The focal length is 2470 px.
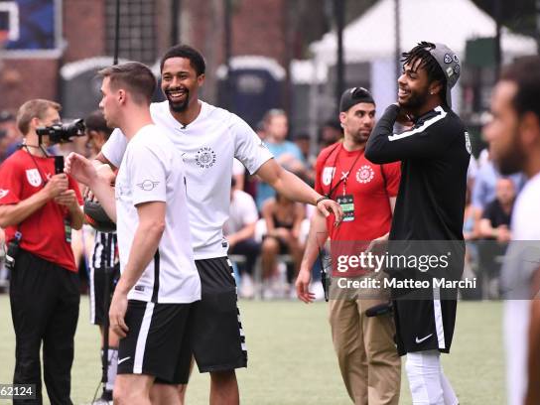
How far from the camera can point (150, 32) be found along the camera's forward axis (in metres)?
69.2

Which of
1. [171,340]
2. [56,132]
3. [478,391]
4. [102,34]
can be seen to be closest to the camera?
[171,340]

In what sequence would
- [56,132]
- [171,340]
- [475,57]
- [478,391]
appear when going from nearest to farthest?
[171,340] → [56,132] → [478,391] → [475,57]

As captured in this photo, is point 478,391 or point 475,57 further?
point 475,57

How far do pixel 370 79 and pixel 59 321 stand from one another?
20.9 meters

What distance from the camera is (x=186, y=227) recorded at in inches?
446

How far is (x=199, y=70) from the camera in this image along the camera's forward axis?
1345 centimetres

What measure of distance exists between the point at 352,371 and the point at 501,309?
1393 cm

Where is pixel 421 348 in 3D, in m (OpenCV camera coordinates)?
(0.75, 0.73, 12.28)

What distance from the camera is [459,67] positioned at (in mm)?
12679

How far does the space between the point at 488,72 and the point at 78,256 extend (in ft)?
31.7

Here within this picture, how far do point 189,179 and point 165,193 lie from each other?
2.36 meters

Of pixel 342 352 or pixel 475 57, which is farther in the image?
pixel 475 57

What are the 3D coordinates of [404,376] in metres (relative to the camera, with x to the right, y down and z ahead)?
(1.07, 1.38, 19.55)

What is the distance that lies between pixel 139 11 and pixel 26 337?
54958 mm

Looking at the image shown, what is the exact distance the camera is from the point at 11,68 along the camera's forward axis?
66.9 metres

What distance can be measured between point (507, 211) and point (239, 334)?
1647 centimetres

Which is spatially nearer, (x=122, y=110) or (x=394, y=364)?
(x=122, y=110)

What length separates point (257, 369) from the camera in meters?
20.4

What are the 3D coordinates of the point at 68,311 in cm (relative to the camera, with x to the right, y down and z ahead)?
(-125, 68, 1534)

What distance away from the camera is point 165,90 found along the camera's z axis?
13508mm

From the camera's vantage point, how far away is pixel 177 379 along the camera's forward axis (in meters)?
11.5

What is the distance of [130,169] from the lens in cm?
1089
